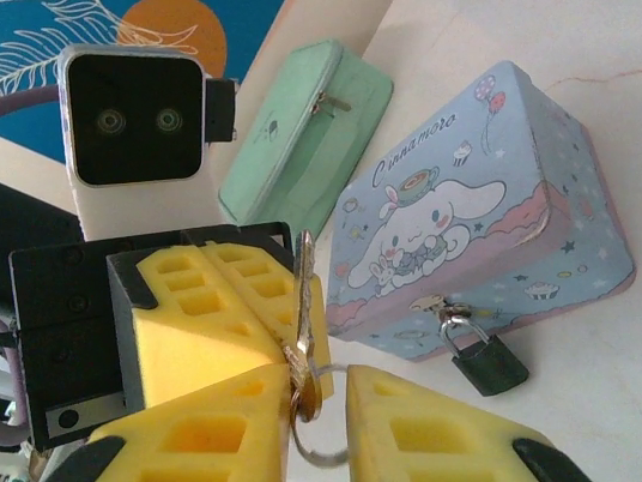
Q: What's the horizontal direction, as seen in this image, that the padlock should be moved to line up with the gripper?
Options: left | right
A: left
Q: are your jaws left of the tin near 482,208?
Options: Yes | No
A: Yes
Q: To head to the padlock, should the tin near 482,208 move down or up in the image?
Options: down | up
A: down
